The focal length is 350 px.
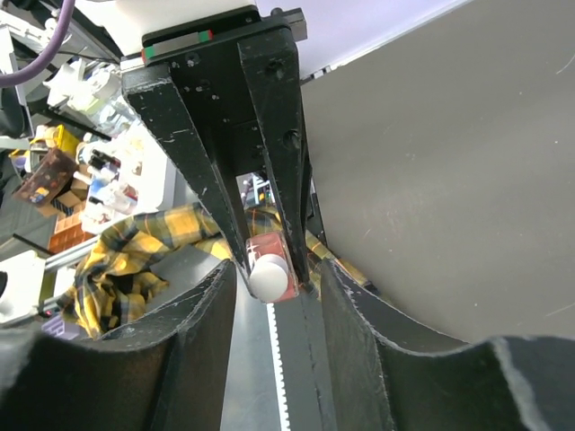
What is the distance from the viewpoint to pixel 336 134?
706 millimetres

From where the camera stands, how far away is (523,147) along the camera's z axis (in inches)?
21.05

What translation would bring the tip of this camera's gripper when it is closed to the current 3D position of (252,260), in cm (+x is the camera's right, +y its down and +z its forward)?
(-1.3, 0.1, 2.5)

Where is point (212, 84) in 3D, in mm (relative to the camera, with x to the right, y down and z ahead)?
(-33, -59, 156)

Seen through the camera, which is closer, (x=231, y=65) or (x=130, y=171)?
(x=231, y=65)

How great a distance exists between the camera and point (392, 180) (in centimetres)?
61.3

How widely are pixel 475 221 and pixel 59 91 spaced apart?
4.495ft

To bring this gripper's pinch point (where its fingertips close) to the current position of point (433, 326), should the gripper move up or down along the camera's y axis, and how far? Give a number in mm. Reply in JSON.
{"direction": "down", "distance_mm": 134}

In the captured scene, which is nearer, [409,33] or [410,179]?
[410,179]

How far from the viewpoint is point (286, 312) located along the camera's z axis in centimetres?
60.7

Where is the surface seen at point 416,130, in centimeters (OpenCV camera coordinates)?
(23.1, -15.7, 62.8)

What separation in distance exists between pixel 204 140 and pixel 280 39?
0.185 feet

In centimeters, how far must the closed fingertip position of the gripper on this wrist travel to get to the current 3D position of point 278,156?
5.2

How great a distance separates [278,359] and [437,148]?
0.444 meters

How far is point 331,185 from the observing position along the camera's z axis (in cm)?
66.6

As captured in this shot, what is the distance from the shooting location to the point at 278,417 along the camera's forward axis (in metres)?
0.548

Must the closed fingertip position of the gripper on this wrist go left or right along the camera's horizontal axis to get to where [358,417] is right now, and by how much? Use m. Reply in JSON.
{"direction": "right", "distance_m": 0.019}

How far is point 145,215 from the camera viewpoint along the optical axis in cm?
70.3

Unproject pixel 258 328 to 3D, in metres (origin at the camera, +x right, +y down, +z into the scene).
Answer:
(-0.051, 0.193, 0.620)

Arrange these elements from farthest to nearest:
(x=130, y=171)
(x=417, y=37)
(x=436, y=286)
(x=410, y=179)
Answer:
(x=130, y=171)
(x=417, y=37)
(x=410, y=179)
(x=436, y=286)

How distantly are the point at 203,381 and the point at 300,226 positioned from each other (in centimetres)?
10.9

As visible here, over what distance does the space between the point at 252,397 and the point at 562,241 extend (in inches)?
20.28

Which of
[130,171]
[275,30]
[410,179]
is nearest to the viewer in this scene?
[275,30]

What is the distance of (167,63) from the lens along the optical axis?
0.139 m

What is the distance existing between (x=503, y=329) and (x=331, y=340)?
1.495ft

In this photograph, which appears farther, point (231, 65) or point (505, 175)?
point (505, 175)

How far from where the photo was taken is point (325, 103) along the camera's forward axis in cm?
75.0
